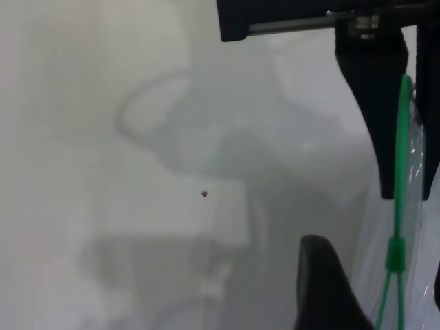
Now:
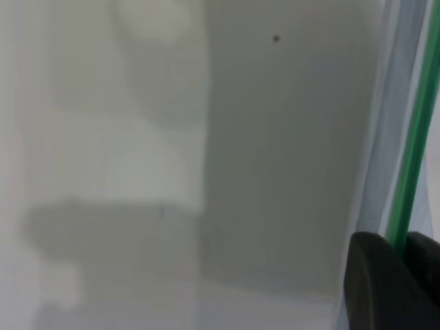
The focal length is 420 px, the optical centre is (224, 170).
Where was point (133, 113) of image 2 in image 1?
[85, 313]
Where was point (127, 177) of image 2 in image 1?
out of view
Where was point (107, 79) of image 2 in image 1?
[55, 288]
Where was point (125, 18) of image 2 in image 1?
[61, 224]
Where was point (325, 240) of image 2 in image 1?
out of view
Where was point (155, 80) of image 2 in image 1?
[99, 274]
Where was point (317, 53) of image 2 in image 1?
[247, 198]
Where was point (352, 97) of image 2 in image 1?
[289, 231]
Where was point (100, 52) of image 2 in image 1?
[44, 264]
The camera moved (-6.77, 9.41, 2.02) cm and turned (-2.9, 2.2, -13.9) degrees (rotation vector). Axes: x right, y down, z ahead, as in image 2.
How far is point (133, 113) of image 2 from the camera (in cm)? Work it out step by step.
Match in image 1: (85, 313)
Lens distortion: small
Corrected for the turn = (85, 313) rotated by (2.9, -2.2, 13.9) degrees = (41, 253)
Parallax in y = 253 − 113 = 140 px
Pixels from centre = 253 − 170 = 83 px
Depth = (focal length × move down − pixels from centre × move ahead) ÷ parallax = (420 × 9.41 − 83 × 2.02) ÷ 140 = (3952.2 − 167.66) ÷ 140 = 3784.54 ÷ 140 = 27.0 cm
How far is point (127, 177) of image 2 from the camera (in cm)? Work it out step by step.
Match in image 1: out of view, so can't triangulate
Estimated depth ≈ 26.7 cm
